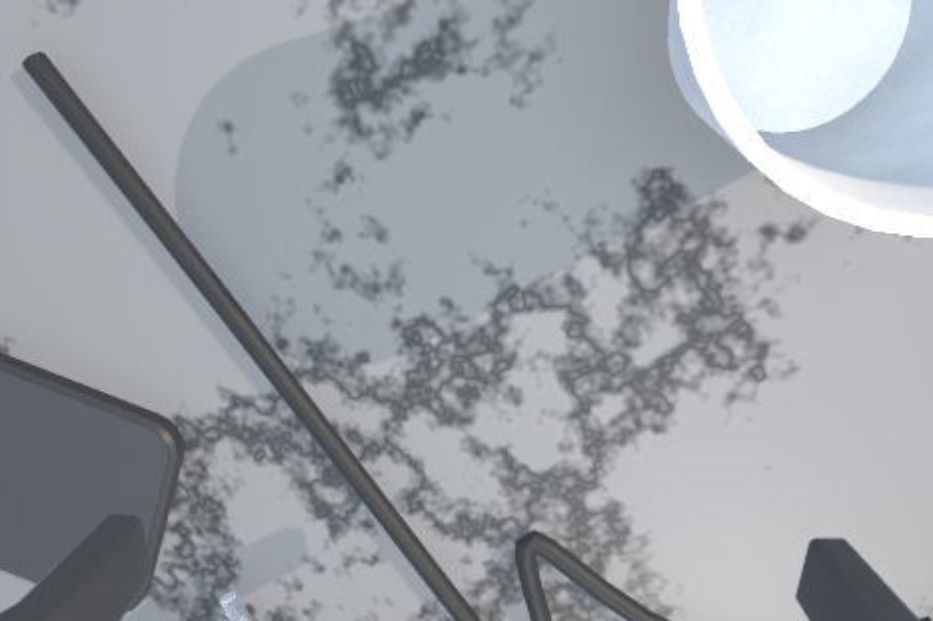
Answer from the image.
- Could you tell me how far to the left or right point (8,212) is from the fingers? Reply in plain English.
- My estimate is 13.6 cm left.
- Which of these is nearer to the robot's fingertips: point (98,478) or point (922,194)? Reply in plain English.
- Pretty sure it's point (922,194).
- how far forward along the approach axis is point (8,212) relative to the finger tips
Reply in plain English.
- Point (8,212): 10.9 cm.
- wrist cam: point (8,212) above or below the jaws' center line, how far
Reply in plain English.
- Around 3.6 cm up, I think.
